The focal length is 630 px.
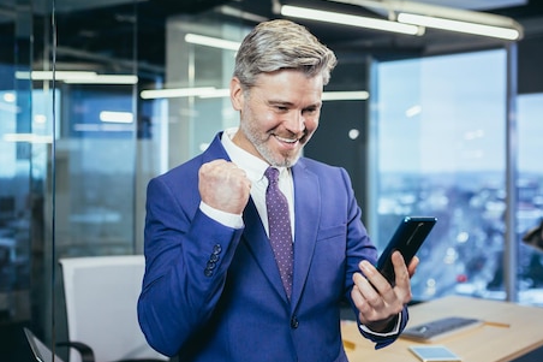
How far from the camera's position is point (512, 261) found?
7070mm

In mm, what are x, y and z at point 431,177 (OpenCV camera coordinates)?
(1831, -42, 7223)

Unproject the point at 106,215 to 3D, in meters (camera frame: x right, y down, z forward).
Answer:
(-1.35, 0.28, 5.16)

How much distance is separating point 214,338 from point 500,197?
20.8ft

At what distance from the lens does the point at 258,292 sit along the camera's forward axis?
4.39 feet

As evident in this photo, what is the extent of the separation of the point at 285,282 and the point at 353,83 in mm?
5419

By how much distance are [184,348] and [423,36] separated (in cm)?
638

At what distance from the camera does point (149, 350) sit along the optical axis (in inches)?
126

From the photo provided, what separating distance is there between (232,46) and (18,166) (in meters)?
2.14

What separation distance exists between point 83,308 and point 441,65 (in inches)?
215

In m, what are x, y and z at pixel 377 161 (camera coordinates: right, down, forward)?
(1.14, -0.21, 6.79)

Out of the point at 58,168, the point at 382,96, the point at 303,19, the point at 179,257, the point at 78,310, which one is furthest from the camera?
the point at 382,96

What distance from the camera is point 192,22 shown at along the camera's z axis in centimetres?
525

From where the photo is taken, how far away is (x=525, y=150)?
7125mm

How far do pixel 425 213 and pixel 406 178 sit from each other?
477 mm

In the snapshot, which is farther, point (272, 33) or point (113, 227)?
point (113, 227)

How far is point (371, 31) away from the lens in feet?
19.4

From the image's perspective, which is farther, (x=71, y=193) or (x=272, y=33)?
(x=71, y=193)

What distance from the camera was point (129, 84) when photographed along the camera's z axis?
16.6ft

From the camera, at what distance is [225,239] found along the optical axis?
118 cm

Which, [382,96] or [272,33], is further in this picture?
[382,96]

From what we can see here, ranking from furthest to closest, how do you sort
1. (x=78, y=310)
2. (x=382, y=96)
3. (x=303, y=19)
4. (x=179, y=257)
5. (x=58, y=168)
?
(x=382, y=96)
(x=58, y=168)
(x=303, y=19)
(x=78, y=310)
(x=179, y=257)

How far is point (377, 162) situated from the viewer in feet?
22.3
